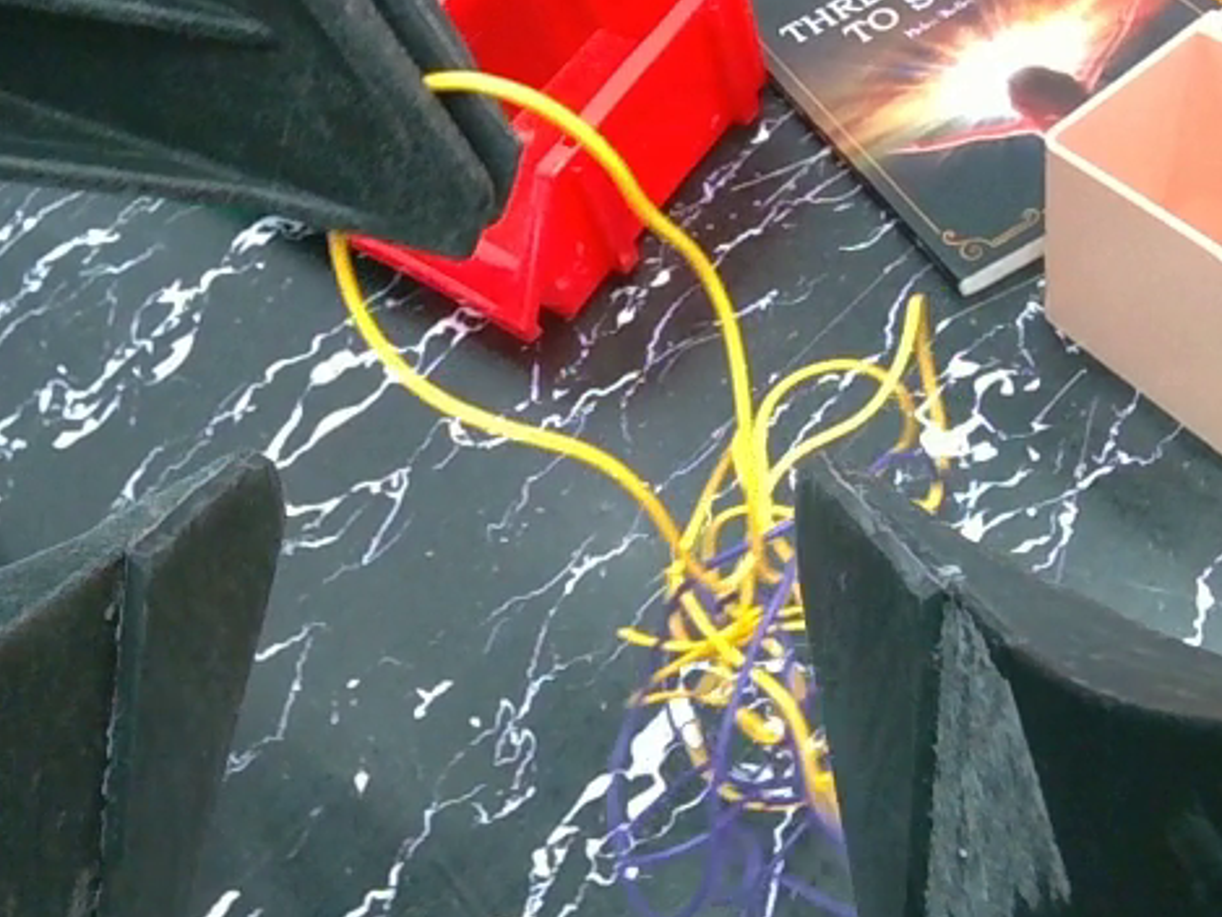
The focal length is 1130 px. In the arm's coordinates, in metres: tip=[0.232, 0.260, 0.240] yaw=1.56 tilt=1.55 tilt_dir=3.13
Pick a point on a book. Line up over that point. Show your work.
Book: pixel (973, 9)
Going straight down, the gripper lands at: (804, 883)
Gap right in the image ~ 0.120 m
Gap up in the image ~ 0.327 m
Image right, in the arm's axes = (cos(yaw), sin(yaw)) = (cos(1.56), sin(1.56)) = (0.011, 1.000)
Image up, in the arm's axes = (-sin(yaw), cos(yaw)) = (-1.000, 0.011)
Move = gap right * image right + gap up * image up = 0.120 * (0.011, 1.000) + 0.327 * (-1.000, 0.011) = (-0.326, 0.124) m
Goal = tip + move = (0.232, 0.260) + (-0.326, 0.124) = (-0.094, 0.384) m
Distance to move = sqrt((-0.326)**2 + 0.124**2) = 0.349 m
Lined up already (within 0.02 m)? 0.349 >= 0.02, so no
